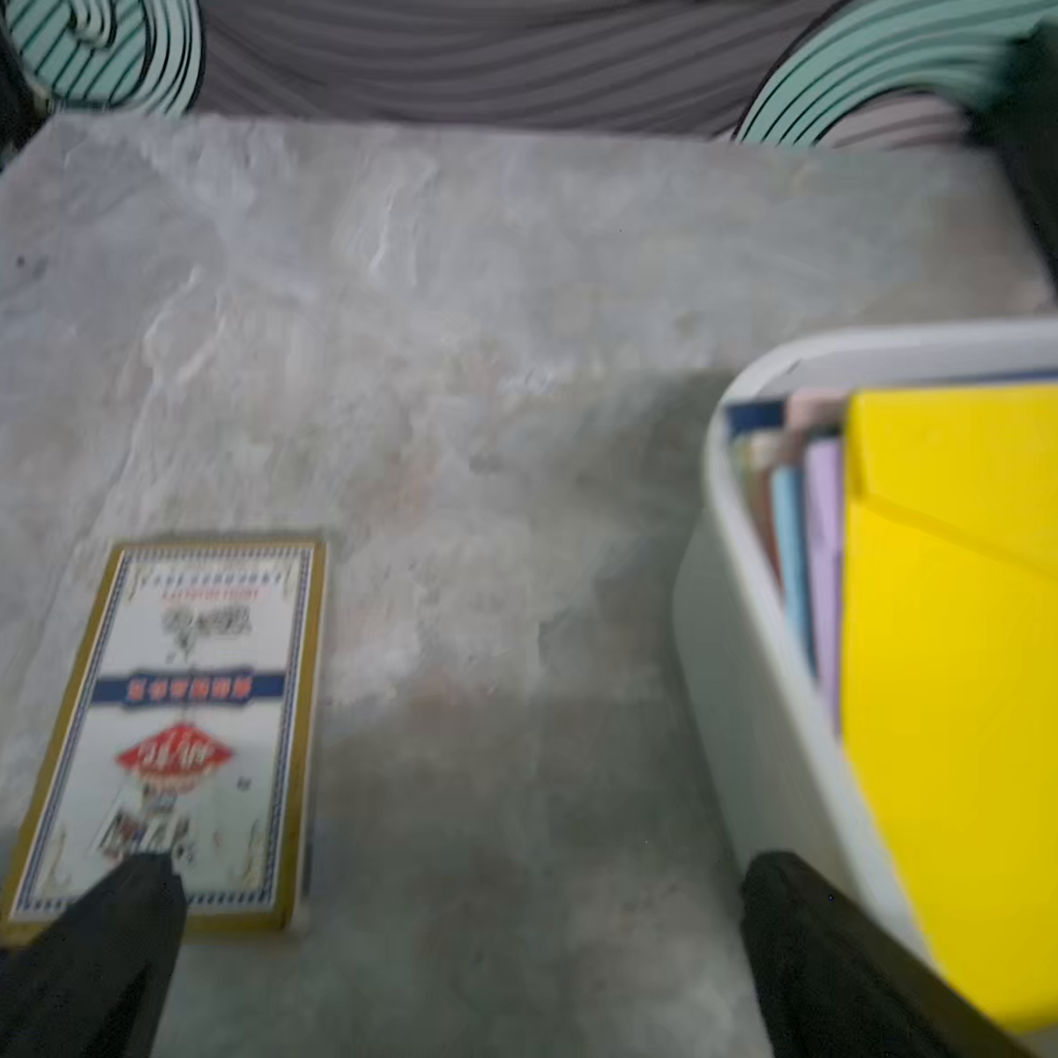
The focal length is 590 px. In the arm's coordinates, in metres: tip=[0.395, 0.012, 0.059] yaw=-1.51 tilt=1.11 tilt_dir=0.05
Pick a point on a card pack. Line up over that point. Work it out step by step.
Card pack: pixel (172, 733)
Spot straight below the gripper: (457, 915)
Offset right in the image ≈ -0.073 m
Offset up in the image ≈ 0.037 m
Image right, in the arm's axes = (cos(yaw), sin(yaw)) = (cos(-1.51), sin(-1.51)) = (0.061, -0.998)
Image up, in the arm's axes = (-sin(yaw), cos(yaw)) = (0.998, 0.061)
Move = offset right · image right + offset up · image up = -0.073 · (0.061, -0.998) + 0.037 · (0.998, 0.061) = (0.032, 0.075) m
Target = tip + move = (0.395, 0.012) + (0.032, 0.075) = (0.427, 0.087) m
Distance to move = √(0.032² + 0.075²) = 0.082 m
Lined up before moving (within 0.02 m)? 0.082 ≥ 0.02, so no
